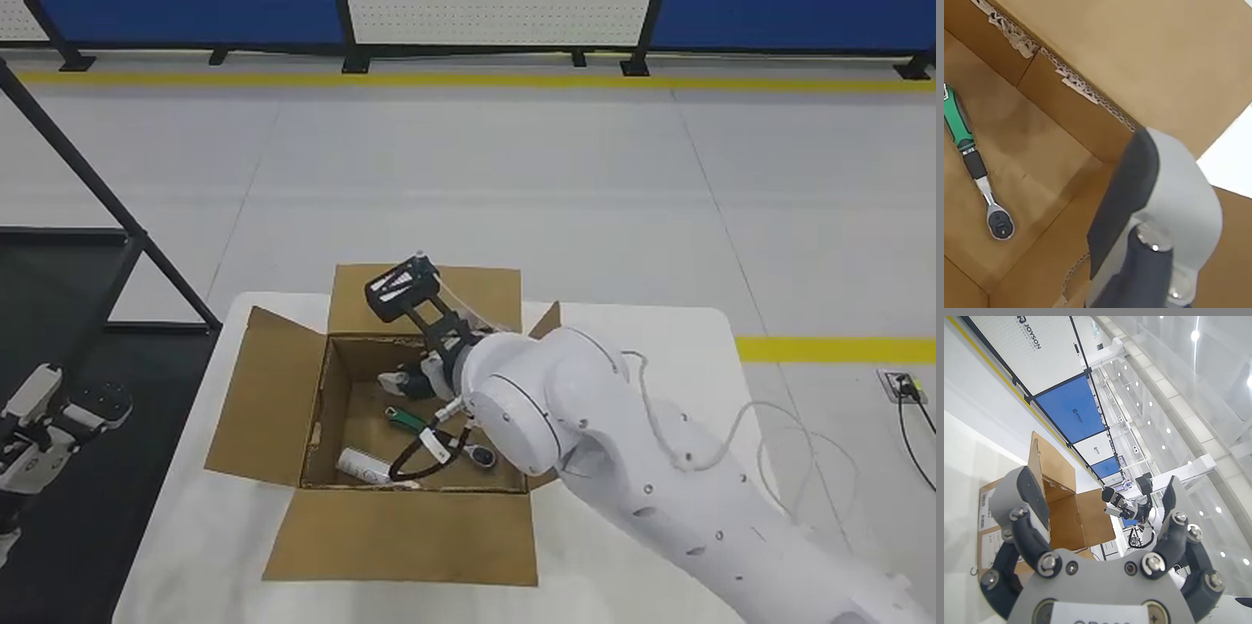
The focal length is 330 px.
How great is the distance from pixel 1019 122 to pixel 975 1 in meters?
0.183

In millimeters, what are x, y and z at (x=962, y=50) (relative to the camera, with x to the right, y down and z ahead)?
(-164, -123, 382)

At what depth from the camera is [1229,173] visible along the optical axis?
19.48 inches

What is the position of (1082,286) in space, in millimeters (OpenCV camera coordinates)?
(-13, 102, 269)

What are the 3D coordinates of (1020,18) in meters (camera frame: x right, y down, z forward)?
(-0.057, -0.104, 0.253)

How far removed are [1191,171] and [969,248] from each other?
35.9cm

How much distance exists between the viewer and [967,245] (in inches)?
15.27

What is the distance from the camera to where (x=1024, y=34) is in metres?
0.262

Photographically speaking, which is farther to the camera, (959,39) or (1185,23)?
(959,39)

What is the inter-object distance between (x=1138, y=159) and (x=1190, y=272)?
3.0 centimetres

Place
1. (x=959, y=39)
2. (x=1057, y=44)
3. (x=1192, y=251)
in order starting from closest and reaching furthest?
(x=1192, y=251), (x=1057, y=44), (x=959, y=39)

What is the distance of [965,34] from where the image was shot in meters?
0.342

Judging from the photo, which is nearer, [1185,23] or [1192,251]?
[1192,251]

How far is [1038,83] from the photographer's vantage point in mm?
335

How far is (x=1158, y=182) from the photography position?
0.300 feet

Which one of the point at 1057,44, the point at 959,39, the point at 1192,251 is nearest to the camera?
the point at 1192,251

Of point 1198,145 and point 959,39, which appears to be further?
point 959,39

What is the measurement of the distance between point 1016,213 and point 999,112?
0.126m

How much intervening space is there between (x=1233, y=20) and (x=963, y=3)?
0.218 metres

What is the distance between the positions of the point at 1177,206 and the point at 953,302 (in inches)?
11.91

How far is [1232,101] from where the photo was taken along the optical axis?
0.296 meters

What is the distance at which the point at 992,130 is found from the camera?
399 mm

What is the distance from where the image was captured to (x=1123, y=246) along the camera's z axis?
85 mm
